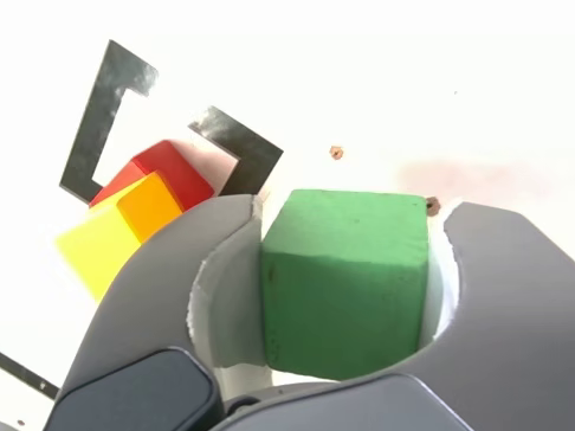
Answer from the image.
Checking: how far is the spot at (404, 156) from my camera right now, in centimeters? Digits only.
23.2
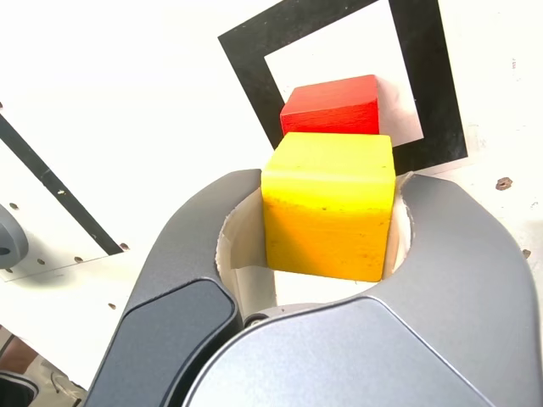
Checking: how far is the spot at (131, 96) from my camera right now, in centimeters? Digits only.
19.8
